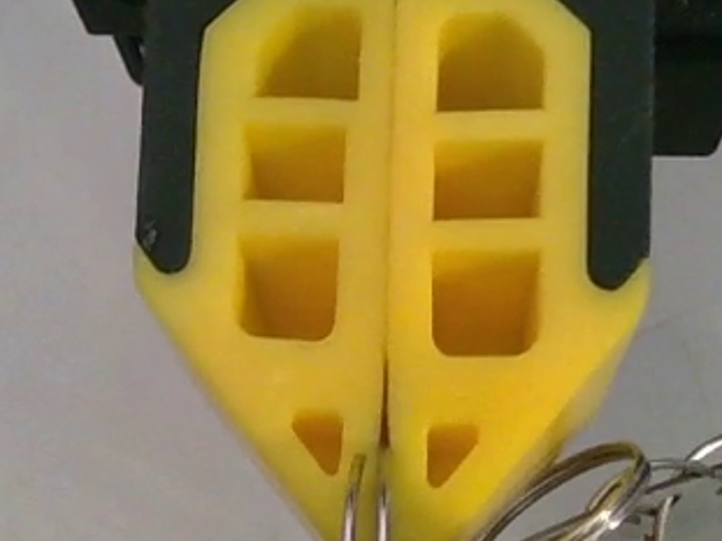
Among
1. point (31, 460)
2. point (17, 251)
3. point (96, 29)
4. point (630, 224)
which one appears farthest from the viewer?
point (17, 251)

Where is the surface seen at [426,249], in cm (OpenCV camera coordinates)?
(0.6, -0.2, 8.8)

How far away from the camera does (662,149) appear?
14.8 centimetres

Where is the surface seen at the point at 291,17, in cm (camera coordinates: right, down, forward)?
(-0.7, -2.6, 9.4)

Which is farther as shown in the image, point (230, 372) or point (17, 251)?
point (17, 251)

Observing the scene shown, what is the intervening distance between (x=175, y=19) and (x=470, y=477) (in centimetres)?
5.5

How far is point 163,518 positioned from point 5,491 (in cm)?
6.5

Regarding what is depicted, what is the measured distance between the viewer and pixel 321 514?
87 millimetres

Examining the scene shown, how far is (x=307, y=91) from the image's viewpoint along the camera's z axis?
101 mm

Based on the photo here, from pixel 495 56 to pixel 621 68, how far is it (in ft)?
0.043

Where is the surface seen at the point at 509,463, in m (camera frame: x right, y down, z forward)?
(0.014, 0.018, 0.086)

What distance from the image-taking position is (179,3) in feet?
0.313

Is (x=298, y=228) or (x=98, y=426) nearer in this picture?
(x=298, y=228)

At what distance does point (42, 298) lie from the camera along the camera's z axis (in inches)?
14.61

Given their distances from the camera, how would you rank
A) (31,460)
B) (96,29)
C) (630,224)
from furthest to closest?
1. (31,460)
2. (96,29)
3. (630,224)

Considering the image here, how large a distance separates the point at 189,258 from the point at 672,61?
8.1 cm

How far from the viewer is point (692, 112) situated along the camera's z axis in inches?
5.53

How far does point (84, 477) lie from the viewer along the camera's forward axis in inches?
12.47

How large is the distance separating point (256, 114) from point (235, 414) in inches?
1.18

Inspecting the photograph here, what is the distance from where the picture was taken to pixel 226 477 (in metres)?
0.303

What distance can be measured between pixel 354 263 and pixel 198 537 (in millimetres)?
228

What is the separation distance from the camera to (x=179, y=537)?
0.295 metres

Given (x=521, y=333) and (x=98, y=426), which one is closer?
(x=521, y=333)
